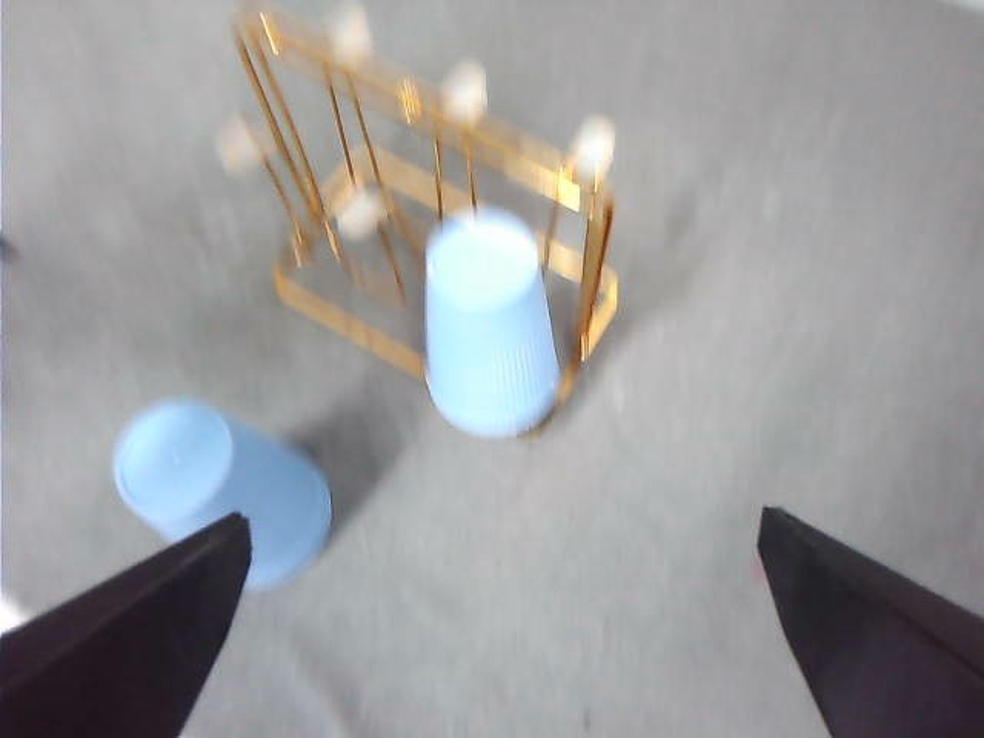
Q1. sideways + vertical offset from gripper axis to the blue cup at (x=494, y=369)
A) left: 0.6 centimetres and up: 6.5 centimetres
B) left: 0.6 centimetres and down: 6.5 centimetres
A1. B) left: 0.6 centimetres and down: 6.5 centimetres

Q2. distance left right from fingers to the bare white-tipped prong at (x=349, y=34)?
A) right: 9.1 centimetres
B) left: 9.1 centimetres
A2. B) left: 9.1 centimetres

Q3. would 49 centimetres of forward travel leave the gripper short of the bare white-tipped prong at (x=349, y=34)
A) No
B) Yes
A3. A) No

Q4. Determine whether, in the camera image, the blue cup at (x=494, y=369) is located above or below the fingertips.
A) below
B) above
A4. B) above

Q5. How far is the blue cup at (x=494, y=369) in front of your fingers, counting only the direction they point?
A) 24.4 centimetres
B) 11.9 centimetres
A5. A) 24.4 centimetres

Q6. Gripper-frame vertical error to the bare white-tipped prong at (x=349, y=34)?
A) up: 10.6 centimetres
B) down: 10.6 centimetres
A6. A) up: 10.6 centimetres

